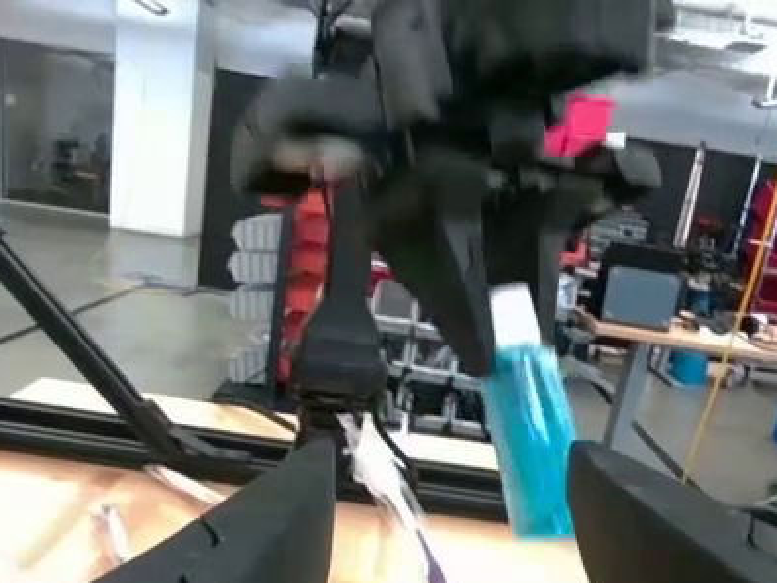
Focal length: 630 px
[request] Are the gripper and the white cap located at (515, 322) aligned to within 1 in? True or false?
[reply] False
[request] By how much should the gripper move forward to bring its tips level with the white cap located at (515, 322)? Roughly is fine.
[reply] 5 in from the fingertips.
